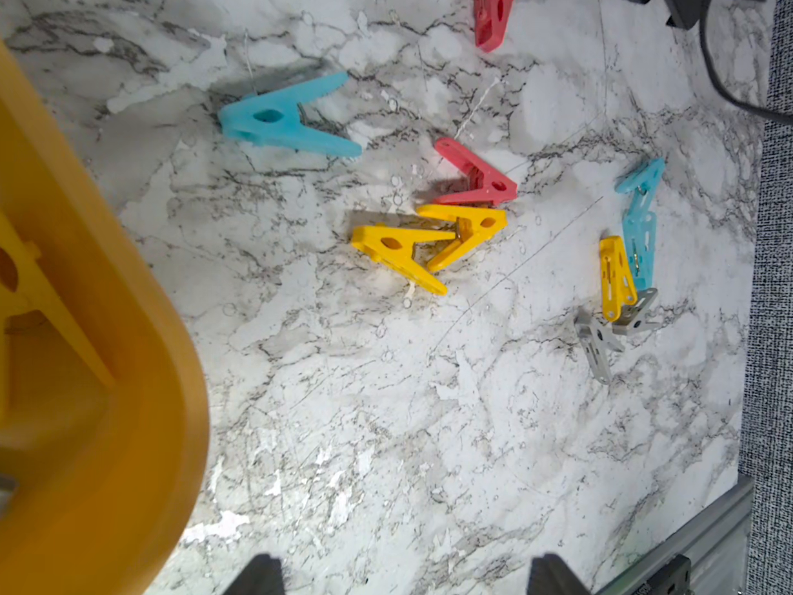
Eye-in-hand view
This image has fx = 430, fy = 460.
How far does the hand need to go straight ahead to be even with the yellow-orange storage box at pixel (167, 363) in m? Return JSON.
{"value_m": 0.022}

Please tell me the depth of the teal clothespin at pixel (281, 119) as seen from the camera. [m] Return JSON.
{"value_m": 0.158}

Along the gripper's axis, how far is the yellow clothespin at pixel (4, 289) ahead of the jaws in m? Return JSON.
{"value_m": 0.046}

